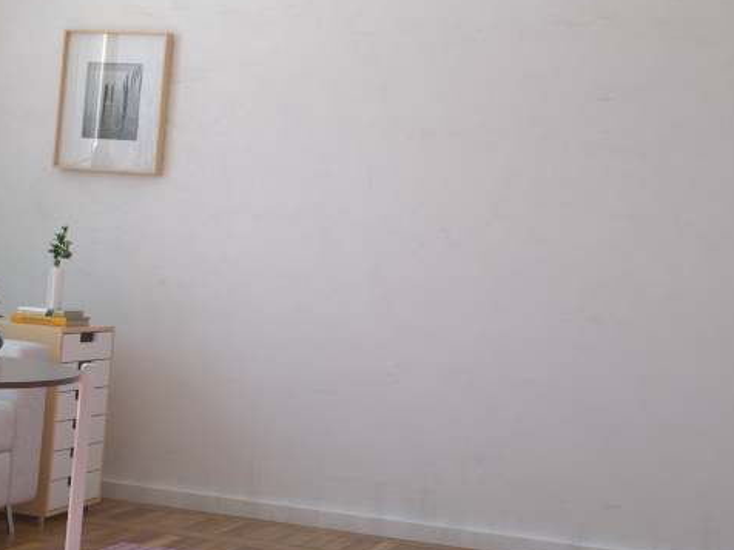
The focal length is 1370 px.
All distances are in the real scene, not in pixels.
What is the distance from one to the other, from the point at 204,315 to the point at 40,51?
1.22 metres

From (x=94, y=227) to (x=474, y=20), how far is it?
1.62m

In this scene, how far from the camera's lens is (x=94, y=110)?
16.8 feet

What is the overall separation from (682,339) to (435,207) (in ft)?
3.12

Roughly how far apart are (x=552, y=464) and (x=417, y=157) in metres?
1.14

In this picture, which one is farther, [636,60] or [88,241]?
[88,241]

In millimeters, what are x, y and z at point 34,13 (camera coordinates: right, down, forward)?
(-1271, -1005, 5247)

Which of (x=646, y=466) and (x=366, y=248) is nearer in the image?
(x=646, y=466)

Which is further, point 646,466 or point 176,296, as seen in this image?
point 176,296

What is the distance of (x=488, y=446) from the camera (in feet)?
15.3

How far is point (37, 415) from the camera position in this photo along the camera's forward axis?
4367 millimetres

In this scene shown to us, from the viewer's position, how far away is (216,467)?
497cm

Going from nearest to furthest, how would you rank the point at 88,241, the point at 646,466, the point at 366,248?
1. the point at 646,466
2. the point at 366,248
3. the point at 88,241

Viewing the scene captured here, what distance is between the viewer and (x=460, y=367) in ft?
15.4

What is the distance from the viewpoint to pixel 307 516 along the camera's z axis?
4841 millimetres

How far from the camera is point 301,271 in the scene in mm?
4881

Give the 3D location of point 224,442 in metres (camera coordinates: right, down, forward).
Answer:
(-0.51, 0.60, 4.97)

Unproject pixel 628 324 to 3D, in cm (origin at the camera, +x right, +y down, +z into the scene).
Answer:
(86, 16, 450)

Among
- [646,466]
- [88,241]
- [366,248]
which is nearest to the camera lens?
[646,466]

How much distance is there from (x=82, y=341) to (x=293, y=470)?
2.86 feet

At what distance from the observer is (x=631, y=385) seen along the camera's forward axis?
14.8 feet

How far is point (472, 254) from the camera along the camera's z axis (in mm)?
4676

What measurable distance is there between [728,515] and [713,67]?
1.46 m
